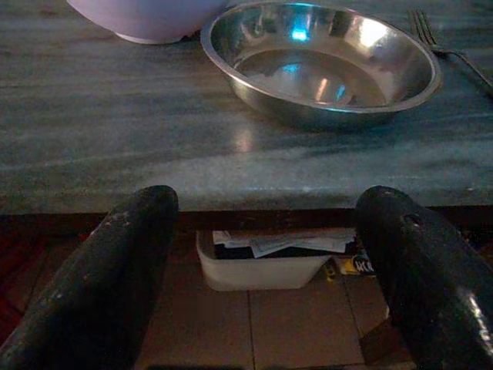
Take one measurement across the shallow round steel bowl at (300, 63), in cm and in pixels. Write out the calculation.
Real size ≈ 13.8 cm
Endpoints: (201, 44), (435, 90)
Size in pixels = √((435 - 201)² + (90 - 44)²) = 238 px
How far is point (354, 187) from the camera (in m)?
0.16
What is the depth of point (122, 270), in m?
0.06
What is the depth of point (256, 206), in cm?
15.9
